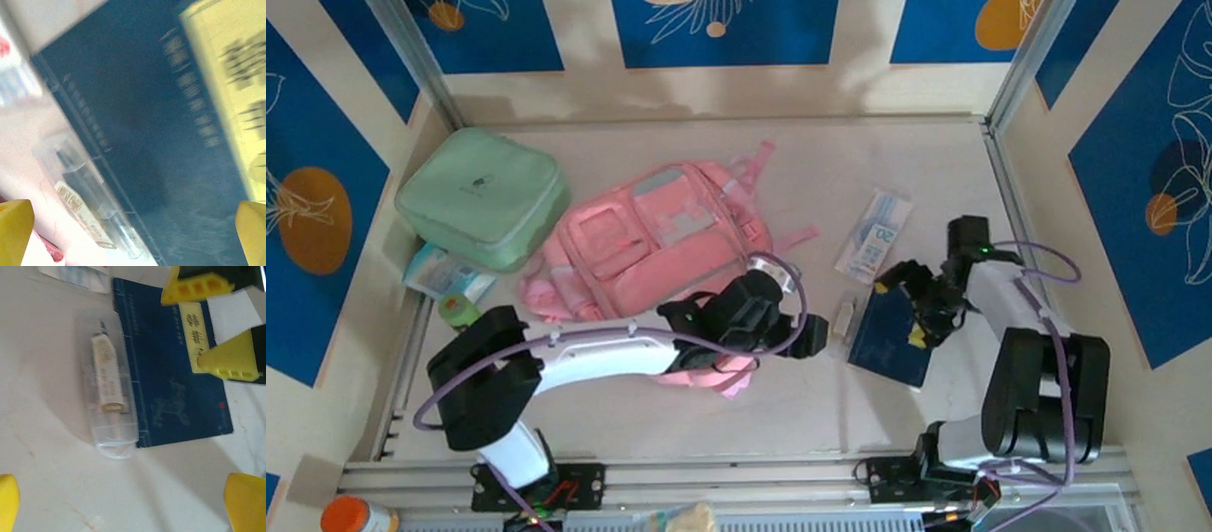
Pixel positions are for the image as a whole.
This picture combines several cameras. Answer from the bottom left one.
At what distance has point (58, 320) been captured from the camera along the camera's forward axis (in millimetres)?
218

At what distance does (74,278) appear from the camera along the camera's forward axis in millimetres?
235

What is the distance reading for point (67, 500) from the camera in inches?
7.34

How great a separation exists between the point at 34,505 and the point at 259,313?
0.46 m

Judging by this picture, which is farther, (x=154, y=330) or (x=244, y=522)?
(x=154, y=330)

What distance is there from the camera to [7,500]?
84 millimetres

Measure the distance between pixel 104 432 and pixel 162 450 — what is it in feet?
0.22

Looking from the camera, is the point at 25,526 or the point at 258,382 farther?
the point at 258,382

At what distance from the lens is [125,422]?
22.3cm

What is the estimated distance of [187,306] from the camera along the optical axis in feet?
0.99

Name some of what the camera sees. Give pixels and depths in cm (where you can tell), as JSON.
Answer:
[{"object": "clear plastic tube case", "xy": [111, 393]}, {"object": "white pencil case", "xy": [109, 379], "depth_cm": 21.2}, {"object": "dark navy book", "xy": [176, 372], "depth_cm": 27.1}]

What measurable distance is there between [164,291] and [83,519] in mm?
189

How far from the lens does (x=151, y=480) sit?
0.765 feet

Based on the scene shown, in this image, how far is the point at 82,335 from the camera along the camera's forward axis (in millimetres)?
227

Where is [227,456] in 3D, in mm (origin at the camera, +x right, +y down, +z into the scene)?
(113, 70, 300)

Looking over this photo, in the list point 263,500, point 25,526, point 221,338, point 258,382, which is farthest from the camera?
point 221,338

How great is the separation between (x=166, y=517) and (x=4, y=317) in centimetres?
22.9

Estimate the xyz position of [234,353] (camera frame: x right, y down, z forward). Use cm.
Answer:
(10.2, -4.6, 25.0)
